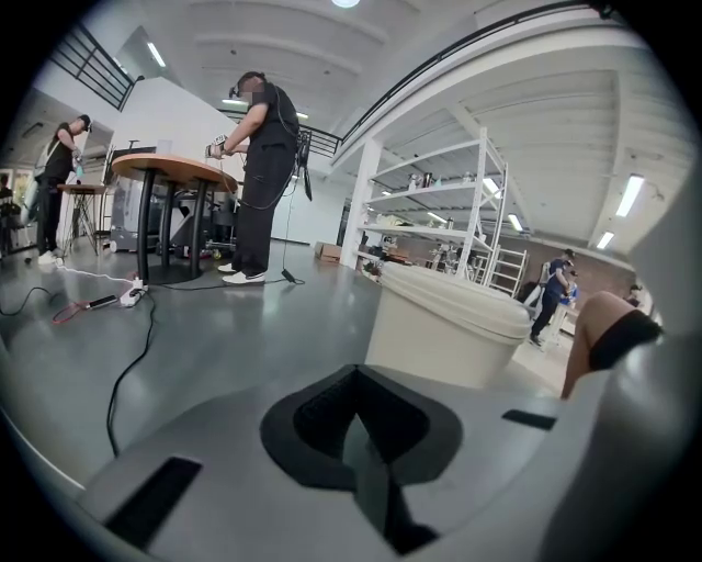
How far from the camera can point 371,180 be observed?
2547mm

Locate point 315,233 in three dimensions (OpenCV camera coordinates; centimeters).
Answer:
(-136.5, -178.6, 575.6)

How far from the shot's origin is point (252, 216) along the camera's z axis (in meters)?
0.930

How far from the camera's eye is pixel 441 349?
216 mm

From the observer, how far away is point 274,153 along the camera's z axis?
81.1cm

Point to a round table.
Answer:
[176, 170]

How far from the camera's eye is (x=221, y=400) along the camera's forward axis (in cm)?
30.6

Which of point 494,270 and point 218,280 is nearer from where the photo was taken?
point 218,280

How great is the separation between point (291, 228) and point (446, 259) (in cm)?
510.9

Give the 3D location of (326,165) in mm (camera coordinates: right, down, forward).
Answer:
(-802, -3518, 4305)

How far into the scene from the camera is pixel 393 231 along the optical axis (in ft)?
6.731

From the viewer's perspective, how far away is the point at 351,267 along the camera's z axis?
9.555 feet

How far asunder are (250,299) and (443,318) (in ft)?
3.374

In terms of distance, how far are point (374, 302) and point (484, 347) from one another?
1212mm

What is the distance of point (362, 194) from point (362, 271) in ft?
4.394

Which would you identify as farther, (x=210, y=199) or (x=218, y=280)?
(x=210, y=199)

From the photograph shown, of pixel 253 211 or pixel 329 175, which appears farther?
pixel 329 175

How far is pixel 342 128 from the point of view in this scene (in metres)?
4.804
